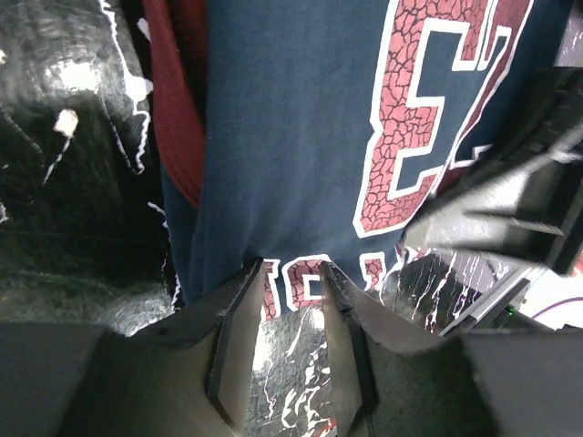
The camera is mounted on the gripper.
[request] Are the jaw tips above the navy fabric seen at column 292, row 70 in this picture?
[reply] No.
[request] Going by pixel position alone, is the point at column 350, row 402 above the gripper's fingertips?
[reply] No.
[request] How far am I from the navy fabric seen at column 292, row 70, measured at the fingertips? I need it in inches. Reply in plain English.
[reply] The separation between the fingertips and the navy fabric seen at column 292, row 70 measures 3 in.
